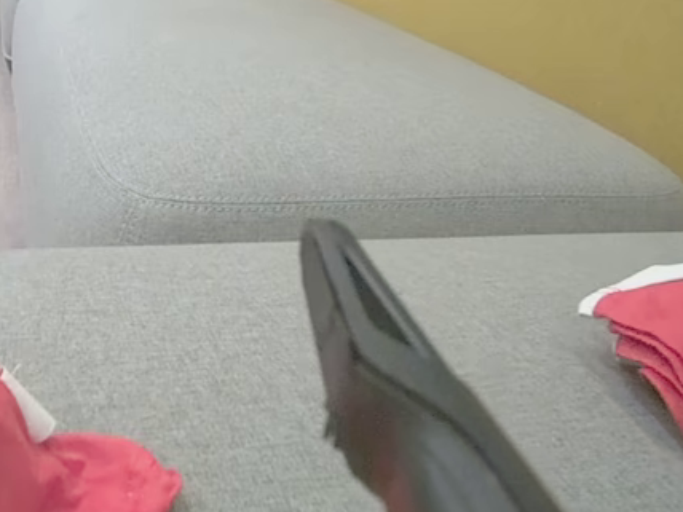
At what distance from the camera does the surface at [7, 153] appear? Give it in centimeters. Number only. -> 138.7
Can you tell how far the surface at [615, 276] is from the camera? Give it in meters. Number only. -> 0.453
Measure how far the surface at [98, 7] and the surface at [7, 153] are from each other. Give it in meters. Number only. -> 0.496
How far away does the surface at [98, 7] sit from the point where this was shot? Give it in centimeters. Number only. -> 102.2
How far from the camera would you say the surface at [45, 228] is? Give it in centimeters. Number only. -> 66.7
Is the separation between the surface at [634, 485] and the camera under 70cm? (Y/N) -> Y.
